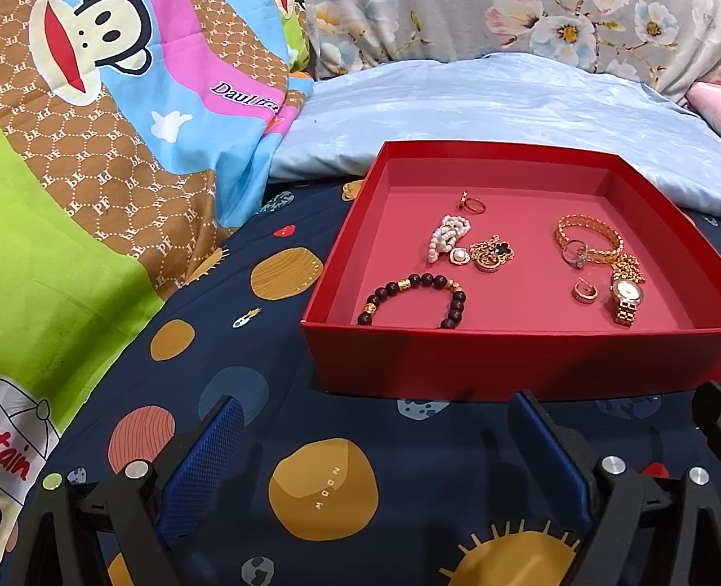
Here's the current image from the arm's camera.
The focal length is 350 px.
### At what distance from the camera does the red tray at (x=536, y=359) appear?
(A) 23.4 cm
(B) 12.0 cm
(B)

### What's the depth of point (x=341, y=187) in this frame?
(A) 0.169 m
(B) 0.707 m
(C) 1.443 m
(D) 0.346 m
(D)

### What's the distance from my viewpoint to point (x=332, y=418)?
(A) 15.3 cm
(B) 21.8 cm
(A)

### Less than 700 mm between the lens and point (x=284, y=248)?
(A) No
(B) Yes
(B)

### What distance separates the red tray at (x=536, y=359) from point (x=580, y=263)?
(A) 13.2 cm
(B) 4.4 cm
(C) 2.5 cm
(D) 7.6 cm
(A)

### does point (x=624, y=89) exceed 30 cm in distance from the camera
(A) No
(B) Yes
(B)

